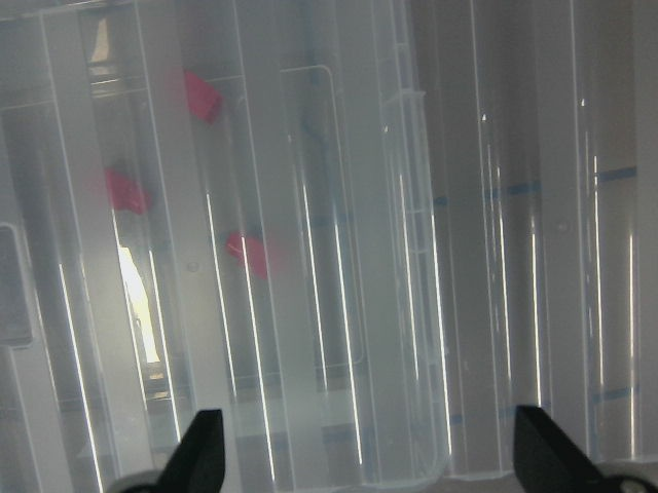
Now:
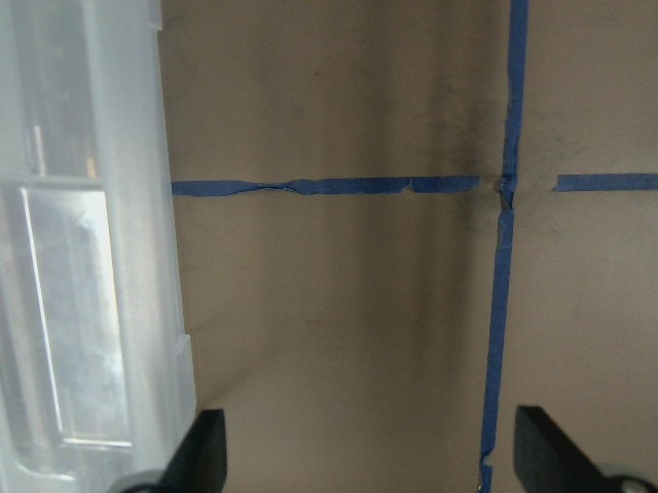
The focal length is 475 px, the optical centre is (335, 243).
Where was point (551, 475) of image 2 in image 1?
on the gripper
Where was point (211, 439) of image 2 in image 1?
on the gripper
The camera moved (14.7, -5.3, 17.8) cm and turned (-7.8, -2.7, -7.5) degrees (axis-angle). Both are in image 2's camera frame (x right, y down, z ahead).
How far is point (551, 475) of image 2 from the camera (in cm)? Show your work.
In image 1: it moves with the camera, so can't triangulate
Depth by eye ≈ 12.0 cm
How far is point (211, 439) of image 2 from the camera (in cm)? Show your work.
In image 1: it moves with the camera, so can't triangulate
Depth by eye ≈ 12.9 cm
